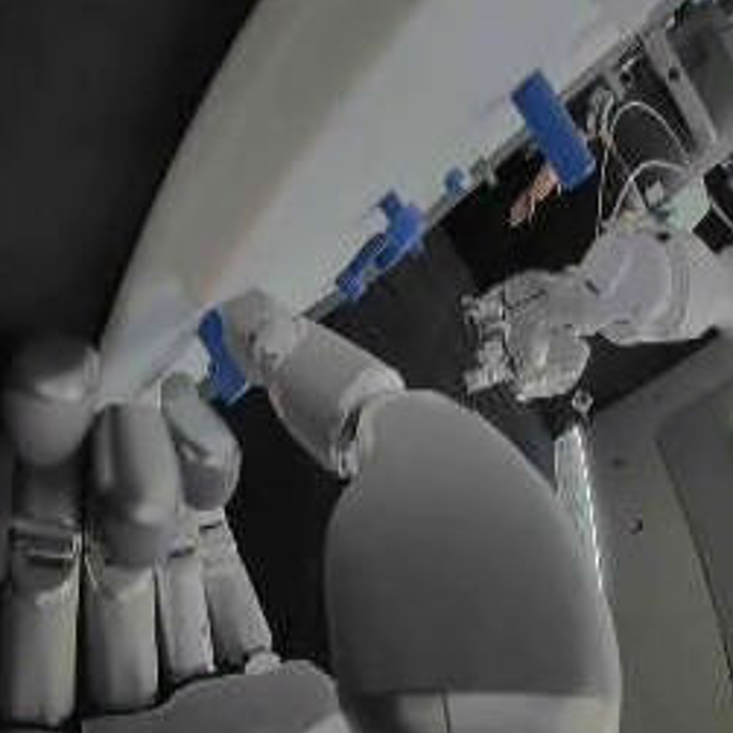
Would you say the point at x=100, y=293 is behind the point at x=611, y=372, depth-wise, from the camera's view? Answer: no
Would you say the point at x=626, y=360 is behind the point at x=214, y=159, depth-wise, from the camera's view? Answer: yes
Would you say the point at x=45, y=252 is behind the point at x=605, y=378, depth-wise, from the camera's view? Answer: no
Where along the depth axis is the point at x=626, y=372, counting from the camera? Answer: 9.7 feet
